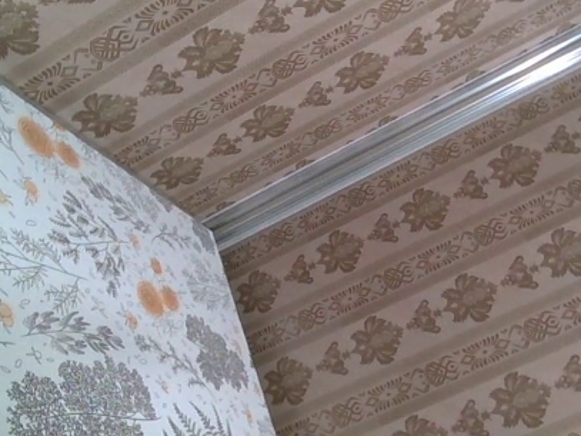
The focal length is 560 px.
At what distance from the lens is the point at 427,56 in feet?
2.35

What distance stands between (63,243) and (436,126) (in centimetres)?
53.6

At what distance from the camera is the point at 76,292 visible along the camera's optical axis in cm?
46.0

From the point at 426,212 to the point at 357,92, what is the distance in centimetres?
19.0

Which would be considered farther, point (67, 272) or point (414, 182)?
point (414, 182)

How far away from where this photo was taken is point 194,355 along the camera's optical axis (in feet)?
1.94

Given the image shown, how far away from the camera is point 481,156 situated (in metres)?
0.77

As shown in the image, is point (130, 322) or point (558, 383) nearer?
point (130, 322)

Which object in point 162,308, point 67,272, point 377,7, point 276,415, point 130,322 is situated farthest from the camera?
point 276,415

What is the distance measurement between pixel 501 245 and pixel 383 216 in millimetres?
170

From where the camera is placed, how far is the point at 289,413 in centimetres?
73.6

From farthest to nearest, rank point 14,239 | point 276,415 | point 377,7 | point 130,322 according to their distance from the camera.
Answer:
1. point 276,415
2. point 377,7
3. point 130,322
4. point 14,239

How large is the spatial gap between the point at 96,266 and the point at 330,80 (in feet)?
1.20

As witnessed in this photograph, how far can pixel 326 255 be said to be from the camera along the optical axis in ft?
2.65

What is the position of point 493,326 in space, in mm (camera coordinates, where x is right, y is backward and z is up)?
(257, -681, -137)

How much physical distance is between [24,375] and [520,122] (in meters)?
0.68

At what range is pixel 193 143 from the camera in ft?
2.36

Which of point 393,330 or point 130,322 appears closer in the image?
point 130,322

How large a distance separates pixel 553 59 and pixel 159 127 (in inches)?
21.34

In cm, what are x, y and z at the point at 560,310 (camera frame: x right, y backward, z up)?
(33.4, -65.9, -11.4)

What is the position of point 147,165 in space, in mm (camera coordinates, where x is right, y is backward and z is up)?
(-180, -725, 66)

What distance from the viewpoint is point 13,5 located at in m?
0.50

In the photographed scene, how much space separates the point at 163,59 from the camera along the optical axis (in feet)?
1.96
